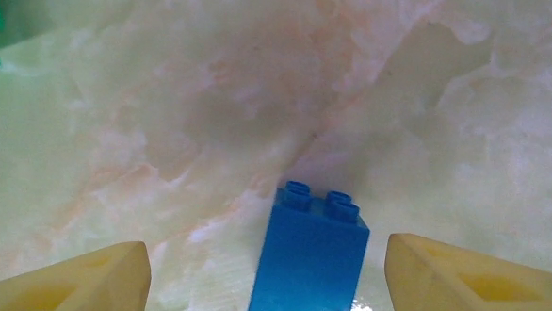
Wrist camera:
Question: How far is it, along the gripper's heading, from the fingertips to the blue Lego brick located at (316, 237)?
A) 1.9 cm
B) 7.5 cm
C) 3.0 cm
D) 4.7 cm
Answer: A

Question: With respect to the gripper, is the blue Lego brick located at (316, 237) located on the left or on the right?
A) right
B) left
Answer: A

